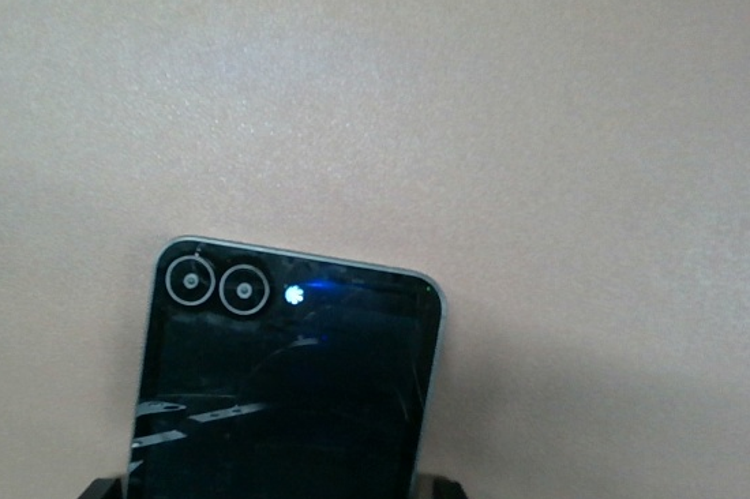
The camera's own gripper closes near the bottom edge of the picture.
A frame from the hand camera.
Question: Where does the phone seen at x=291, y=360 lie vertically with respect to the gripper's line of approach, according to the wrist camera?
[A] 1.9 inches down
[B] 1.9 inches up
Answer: B

